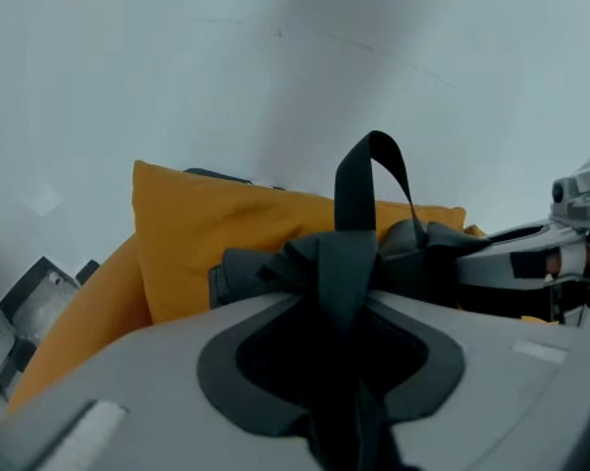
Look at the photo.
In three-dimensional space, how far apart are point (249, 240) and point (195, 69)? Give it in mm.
322 millimeters

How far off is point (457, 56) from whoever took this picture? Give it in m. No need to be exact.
0.19 meters

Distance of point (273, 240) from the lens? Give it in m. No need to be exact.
0.25 meters

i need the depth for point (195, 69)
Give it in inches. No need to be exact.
11 inches

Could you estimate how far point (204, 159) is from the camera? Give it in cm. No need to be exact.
37 centimeters

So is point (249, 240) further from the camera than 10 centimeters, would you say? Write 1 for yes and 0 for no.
1

